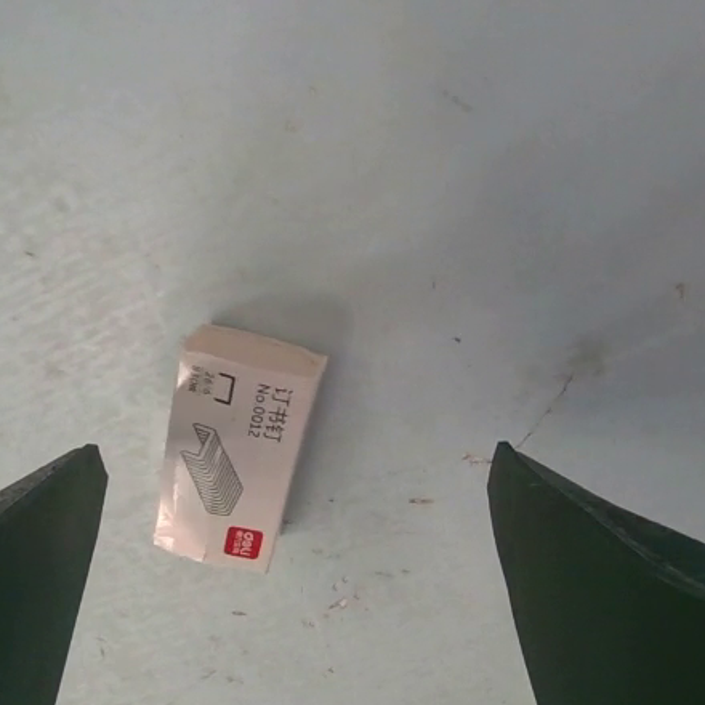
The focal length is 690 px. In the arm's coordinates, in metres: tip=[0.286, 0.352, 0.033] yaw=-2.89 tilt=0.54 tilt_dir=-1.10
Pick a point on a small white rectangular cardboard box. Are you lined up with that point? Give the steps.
Small white rectangular cardboard box: at (250, 377)
Where the gripper would land: (296, 452)
Gap right in the picture ≈ -0.009 m
Gap up in the picture ≈ 0.018 m
Picture right, in the arm's axes = (cos(yaw), sin(yaw)) = (cos(-2.89), sin(-2.89)) = (-0.969, -0.249)
Picture up, in the arm's axes = (-sin(yaw), cos(yaw)) = (0.249, -0.969)
Move = gap right · picture right + gap up · picture up = -0.009 · (-0.969, -0.249) + 0.018 · (0.249, -0.969) = (0.013, -0.015) m
New position = tip + move = (0.286, 0.352) + (0.013, -0.015) = (0.299, 0.337) m
Distance to move = √(0.013² + (-0.015)²) = 0.01985 m
Lined up (within 0.02 m)? 0.01985 < 0.02, so yes
